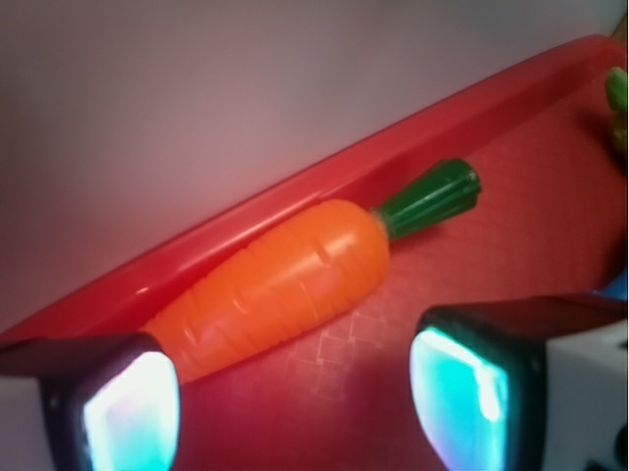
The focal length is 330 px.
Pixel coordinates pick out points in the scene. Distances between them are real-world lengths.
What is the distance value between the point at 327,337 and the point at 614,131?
0.145 m

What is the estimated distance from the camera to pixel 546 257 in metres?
0.102

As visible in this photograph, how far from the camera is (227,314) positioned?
0.070 metres

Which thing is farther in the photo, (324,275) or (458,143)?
(458,143)

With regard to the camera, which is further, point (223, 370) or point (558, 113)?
point (558, 113)

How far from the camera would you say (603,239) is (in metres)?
0.105

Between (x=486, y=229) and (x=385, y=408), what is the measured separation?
0.065m

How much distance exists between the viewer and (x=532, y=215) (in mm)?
107

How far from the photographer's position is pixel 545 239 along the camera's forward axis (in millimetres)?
104

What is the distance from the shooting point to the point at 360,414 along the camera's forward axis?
82mm

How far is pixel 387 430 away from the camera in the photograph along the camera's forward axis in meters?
0.081

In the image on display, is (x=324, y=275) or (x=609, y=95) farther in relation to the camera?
(x=609, y=95)

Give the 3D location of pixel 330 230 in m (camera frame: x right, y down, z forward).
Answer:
(0.007, -0.002, 0.073)

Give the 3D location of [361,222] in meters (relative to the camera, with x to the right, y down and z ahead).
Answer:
(0.014, -0.004, 0.075)

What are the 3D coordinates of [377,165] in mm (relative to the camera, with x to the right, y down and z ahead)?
(23, -22, 93)

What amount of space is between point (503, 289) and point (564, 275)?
0.078ft

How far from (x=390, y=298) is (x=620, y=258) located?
0.289 feet

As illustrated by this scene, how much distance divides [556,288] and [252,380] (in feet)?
0.321

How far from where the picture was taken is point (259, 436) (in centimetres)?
7.9

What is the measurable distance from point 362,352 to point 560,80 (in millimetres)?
140

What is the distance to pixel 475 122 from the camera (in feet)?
0.350
